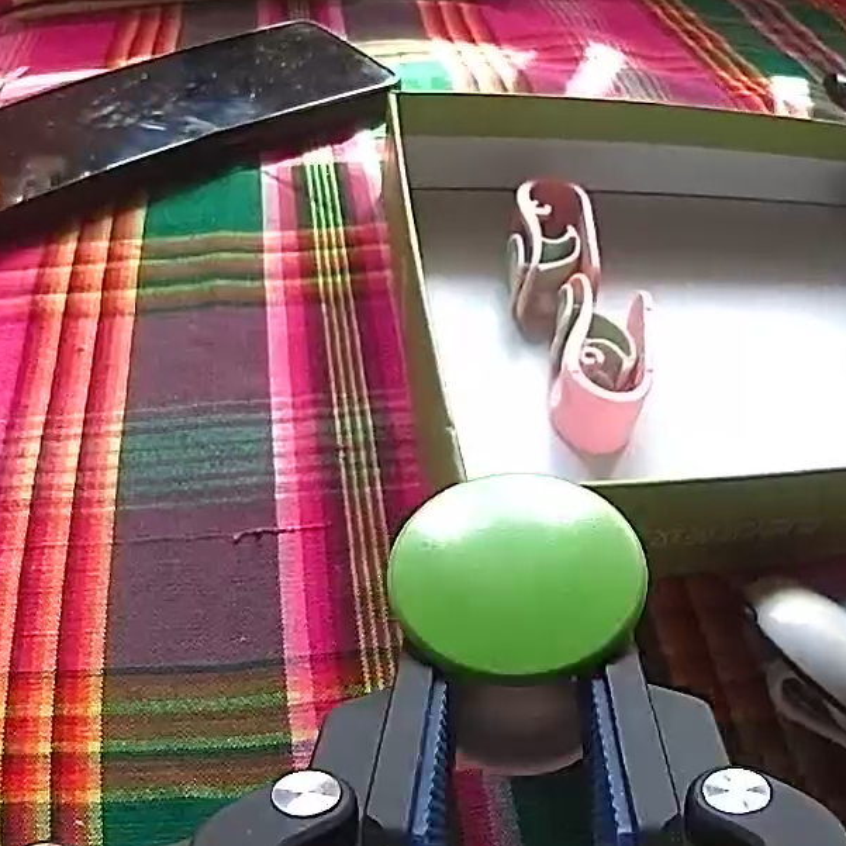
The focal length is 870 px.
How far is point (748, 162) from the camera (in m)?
0.280
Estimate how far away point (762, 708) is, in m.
0.167
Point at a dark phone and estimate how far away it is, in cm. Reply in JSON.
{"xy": [179, 117], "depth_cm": 26.7}
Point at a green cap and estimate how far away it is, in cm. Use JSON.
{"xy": [515, 575], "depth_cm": 11.0}
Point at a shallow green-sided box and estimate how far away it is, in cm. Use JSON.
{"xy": [829, 408], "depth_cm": 22.9}
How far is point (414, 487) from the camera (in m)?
0.193
